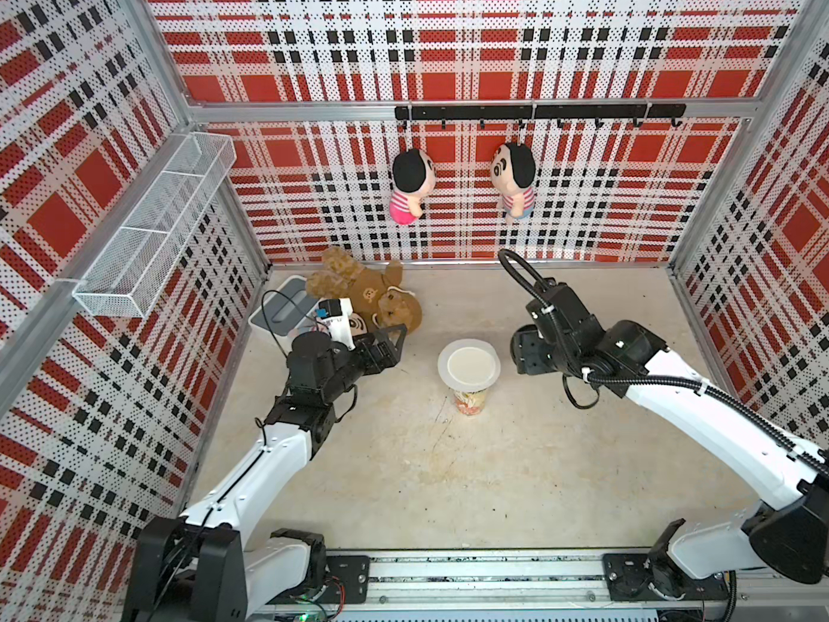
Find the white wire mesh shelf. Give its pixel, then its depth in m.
(190, 175), 0.836 m
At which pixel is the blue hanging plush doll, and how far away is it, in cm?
(513, 164), 93.4 cm
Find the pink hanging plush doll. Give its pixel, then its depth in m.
(413, 174), 0.945 m
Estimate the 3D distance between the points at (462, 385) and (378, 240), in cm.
60.2
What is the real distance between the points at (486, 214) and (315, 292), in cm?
48.7
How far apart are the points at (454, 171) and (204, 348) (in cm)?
71.6
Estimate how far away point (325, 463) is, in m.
0.887
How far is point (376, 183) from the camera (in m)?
1.087
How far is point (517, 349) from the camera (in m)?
0.697
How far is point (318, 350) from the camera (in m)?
0.633
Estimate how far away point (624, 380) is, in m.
0.507
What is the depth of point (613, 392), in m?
0.536
